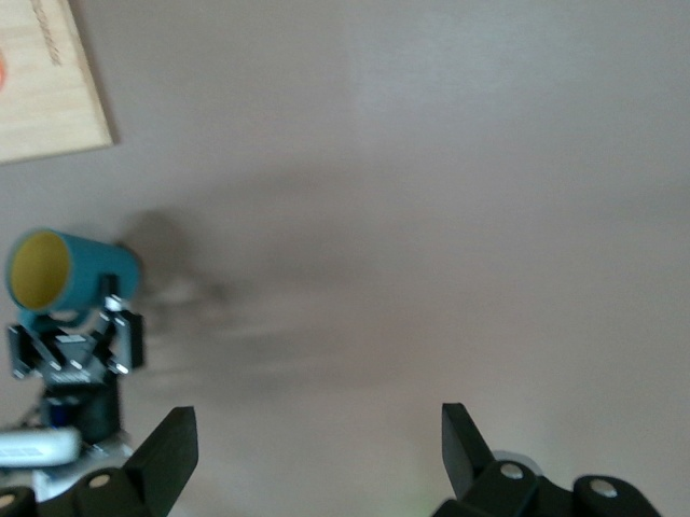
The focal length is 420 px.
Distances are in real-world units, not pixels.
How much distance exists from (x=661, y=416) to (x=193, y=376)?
2.065 feet

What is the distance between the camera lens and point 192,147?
46.5 cm

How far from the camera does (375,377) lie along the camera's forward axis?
55.2 cm

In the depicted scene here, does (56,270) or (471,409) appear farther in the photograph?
(471,409)

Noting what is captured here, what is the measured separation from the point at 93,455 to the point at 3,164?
1.154 ft

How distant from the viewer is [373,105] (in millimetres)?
442

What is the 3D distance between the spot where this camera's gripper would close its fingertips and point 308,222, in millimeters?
341

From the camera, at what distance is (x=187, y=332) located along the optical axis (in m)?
0.543

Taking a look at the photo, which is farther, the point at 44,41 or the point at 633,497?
the point at 44,41

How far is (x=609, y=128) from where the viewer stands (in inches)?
17.22

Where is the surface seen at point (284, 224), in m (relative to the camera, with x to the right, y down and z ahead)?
(-0.074, -0.042, 0.490)

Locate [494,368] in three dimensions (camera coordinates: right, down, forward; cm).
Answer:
(19.0, 14.1, 53.9)

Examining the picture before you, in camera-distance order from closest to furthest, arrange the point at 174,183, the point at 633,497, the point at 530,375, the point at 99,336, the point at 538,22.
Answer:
the point at 633,497
the point at 99,336
the point at 538,22
the point at 174,183
the point at 530,375

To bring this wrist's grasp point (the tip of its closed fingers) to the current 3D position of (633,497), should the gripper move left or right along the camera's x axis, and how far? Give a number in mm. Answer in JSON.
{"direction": "right", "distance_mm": 74}

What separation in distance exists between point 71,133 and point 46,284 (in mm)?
172

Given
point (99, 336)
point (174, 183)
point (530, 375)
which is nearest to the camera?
point (99, 336)

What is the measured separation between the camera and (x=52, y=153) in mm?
466

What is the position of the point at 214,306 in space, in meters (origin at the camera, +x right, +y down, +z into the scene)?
(-0.170, 0.059, 0.529)

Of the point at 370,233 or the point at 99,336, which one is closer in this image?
the point at 99,336

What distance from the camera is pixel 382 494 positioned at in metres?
0.618

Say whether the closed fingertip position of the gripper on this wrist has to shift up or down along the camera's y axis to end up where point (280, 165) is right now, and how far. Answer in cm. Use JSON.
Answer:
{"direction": "up", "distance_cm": 16.6}

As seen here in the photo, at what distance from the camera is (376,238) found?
49.0 cm

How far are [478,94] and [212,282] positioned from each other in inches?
14.73

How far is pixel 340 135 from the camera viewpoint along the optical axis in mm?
453

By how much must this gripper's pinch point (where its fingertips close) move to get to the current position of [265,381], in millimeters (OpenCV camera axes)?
(-100, 105, 399)

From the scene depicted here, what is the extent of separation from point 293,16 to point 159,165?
21.9cm

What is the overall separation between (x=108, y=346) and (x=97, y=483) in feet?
1.053
